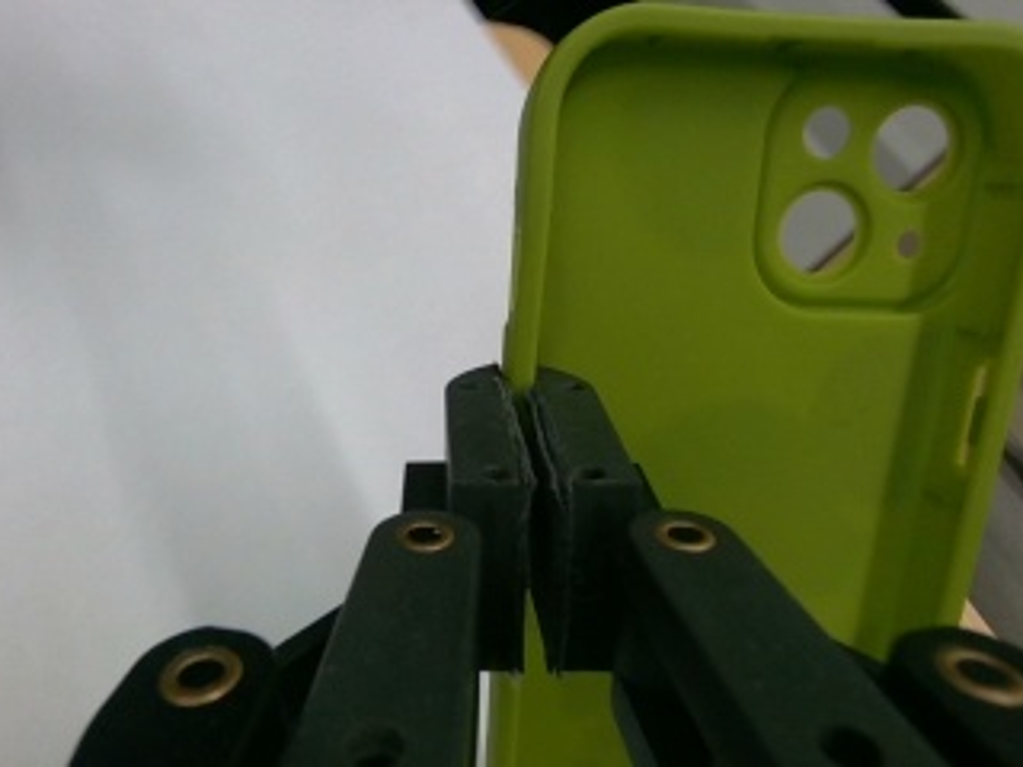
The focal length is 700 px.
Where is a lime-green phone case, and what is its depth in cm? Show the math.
Location: (807, 381)
Edge pixels: (520, 240), (1021, 360)
Size in pixels = sqrt((1021 - 520)^2 + (360 - 240)^2) = 515 px
Actual size: about 7.4 cm
Distance from the camera = focal length * actual size / size in pixels = 700 * 7.4 / 515 = 10.1 cm
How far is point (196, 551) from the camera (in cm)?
21.1
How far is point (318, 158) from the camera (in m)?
0.342
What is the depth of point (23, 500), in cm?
19.9
